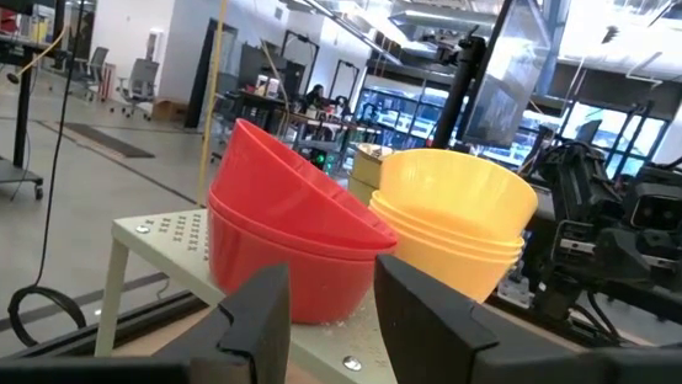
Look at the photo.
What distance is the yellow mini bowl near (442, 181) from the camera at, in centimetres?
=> 27.2 cm
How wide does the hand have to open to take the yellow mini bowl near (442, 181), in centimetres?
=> 4.3 cm
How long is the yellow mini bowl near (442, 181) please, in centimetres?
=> 11.5 cm
